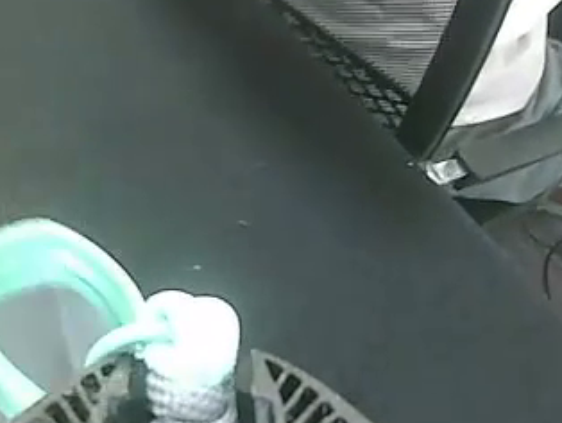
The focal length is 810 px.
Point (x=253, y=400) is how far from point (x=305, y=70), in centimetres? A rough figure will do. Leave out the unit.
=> 47
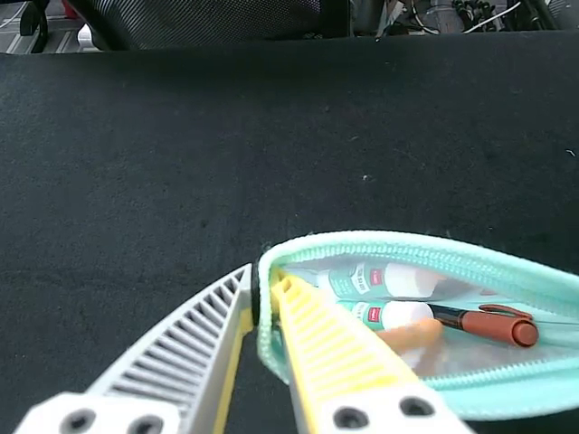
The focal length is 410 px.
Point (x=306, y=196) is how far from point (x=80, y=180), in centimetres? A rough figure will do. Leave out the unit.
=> 18
